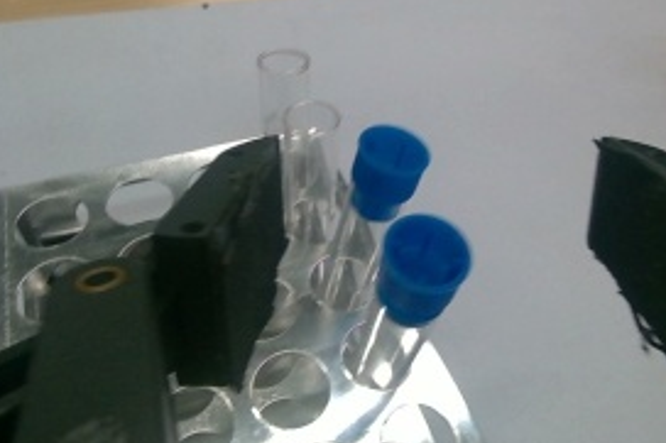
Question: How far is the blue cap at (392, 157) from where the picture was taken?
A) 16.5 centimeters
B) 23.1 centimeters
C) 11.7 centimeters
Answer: C

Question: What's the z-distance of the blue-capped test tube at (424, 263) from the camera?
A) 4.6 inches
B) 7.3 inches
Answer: A

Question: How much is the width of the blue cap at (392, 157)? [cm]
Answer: 1.4 centimeters.

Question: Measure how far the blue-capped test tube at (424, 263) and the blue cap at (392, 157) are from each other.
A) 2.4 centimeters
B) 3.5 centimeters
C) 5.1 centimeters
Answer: A

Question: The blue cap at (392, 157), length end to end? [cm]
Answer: 2.2 centimeters.

